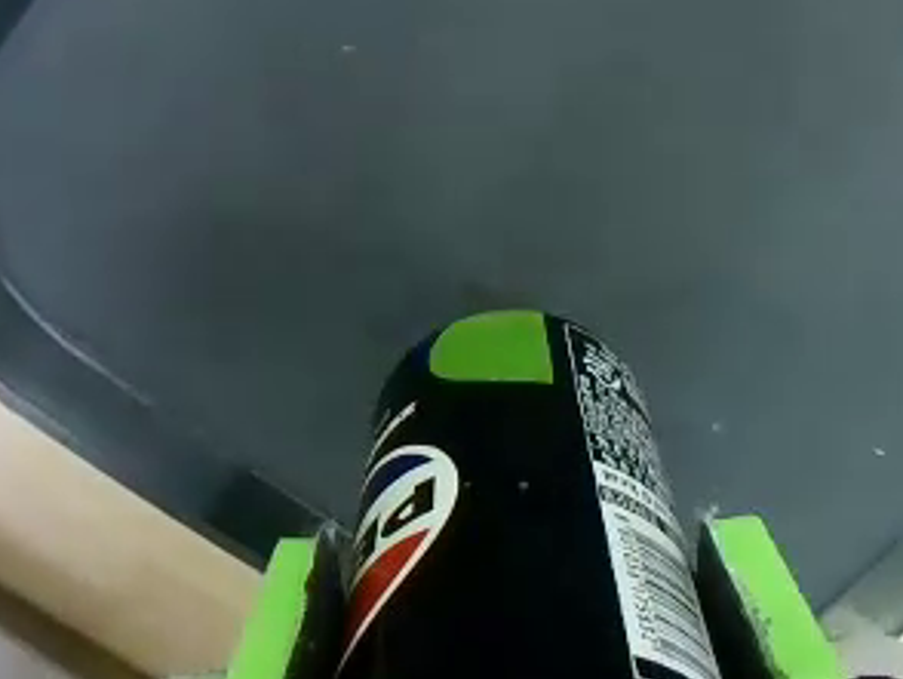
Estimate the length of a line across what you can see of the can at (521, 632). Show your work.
Actual span ≈ 4.1 cm
Edge pixels: (341, 637), (703, 627)
Apparent span = √((703 - 341)² + (637 - 627)²) = 362 px
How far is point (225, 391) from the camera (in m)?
0.233
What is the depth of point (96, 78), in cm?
20.2
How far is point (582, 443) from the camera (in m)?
0.145
